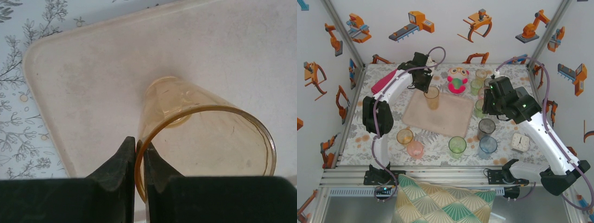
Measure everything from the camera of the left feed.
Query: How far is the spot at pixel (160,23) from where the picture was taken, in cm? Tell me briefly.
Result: Estimated at 22.6 centimetres.
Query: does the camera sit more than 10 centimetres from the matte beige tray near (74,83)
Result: Yes.
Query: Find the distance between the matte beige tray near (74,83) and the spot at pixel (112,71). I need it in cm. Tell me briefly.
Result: Approximately 4.6 centimetres.
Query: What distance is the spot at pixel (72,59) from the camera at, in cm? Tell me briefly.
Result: Close to 23.0 centimetres.
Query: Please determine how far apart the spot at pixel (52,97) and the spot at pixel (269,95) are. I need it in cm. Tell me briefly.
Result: 26.1 centimetres or so.
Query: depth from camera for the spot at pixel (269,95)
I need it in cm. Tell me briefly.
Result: Roughly 26.6 centimetres.
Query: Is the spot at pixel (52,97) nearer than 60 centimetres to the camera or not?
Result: Yes.
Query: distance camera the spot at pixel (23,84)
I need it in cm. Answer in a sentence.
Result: I'd estimate 23.7 centimetres.
